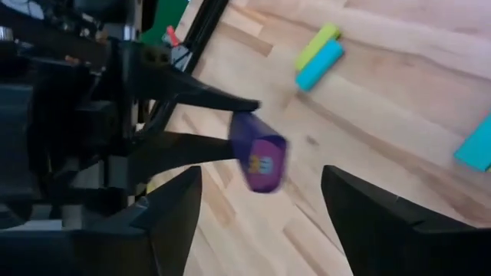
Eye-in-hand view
fingertips to the yellow-green block at (x=327, y=34) along approach axis (metres) ... 0.279
the dark purple block at (x=259, y=144) vertical displacement from gripper boresight, wrist camera (metres) ... 0.018 up
hand move to the cyan-blue block at (x=331, y=52) (metres) ... 0.107 to the right, 0.043 up, 0.259 forward
the yellow-green block at (x=327, y=34) lateral offset from jaws (metres) ... 0.106 to the right
the dark purple block at (x=259, y=144) lateral offset relative to the gripper (metres) ... 0.004 to the left
Up or down in image to aim the fingers at the yellow-green block at (x=327, y=34) ... up
